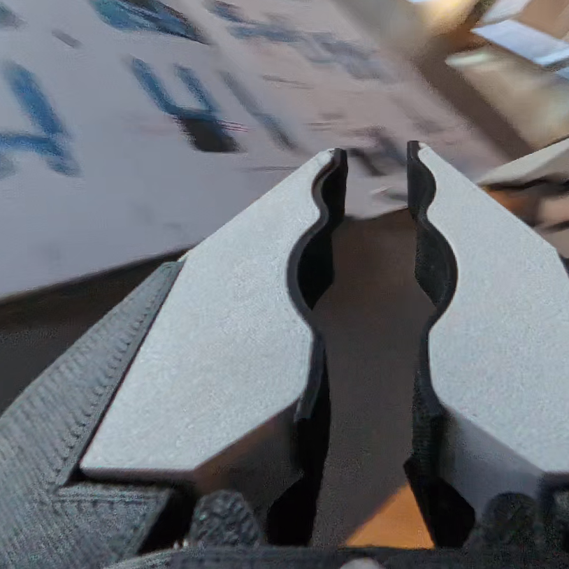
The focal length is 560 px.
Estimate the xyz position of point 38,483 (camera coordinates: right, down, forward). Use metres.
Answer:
(-0.026, 0.021, 0.073)

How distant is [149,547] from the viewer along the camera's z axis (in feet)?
0.215

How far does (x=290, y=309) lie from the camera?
88 millimetres

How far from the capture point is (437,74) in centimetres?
48.2

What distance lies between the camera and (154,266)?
174 millimetres

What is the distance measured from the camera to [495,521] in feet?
0.196

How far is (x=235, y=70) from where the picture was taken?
0.824 ft

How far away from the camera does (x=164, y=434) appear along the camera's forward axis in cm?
7.5

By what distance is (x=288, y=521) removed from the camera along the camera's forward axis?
0.471 feet

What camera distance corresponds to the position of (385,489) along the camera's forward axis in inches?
6.41
